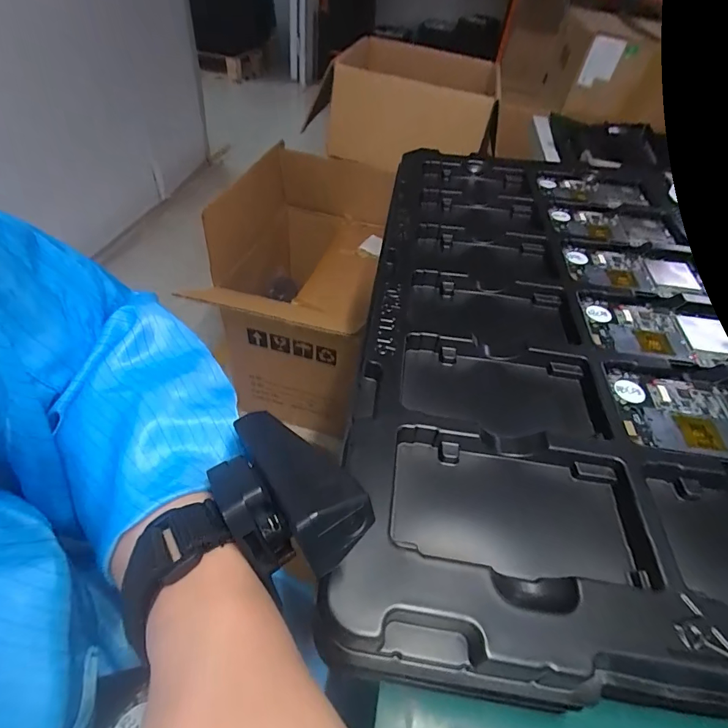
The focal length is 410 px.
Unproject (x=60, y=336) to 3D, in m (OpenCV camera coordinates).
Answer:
(-0.143, -0.013, 0.195)

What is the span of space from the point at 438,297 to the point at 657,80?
3.959 ft

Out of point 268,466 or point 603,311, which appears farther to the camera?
point 603,311

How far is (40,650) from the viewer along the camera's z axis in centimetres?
13.8

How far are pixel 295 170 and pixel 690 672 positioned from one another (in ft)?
3.618

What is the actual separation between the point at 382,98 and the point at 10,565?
3.900 feet

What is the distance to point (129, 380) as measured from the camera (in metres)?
0.198

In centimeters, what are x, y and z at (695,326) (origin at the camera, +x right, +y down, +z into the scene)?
(27.3, -3.1, 34.1)

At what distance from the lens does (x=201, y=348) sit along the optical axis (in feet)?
0.769

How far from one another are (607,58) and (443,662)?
1.416m

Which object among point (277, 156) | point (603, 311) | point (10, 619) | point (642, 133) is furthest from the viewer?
point (277, 156)

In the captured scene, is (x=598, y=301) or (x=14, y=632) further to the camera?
(x=598, y=301)

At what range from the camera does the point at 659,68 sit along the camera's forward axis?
3.494 feet

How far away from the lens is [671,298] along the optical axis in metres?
0.366

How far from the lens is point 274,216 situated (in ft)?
3.830

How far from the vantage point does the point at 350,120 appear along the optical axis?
114.0 cm

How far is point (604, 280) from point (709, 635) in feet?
0.945

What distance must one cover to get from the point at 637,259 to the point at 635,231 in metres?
0.058

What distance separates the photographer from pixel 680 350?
12.63 inches

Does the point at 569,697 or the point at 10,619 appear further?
the point at 569,697

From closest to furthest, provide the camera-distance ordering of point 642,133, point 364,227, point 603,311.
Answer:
1. point 603,311
2. point 642,133
3. point 364,227

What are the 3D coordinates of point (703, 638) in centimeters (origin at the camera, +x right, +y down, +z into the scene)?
(14.9, 12.0, 18.1)

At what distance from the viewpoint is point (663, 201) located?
1.648 feet
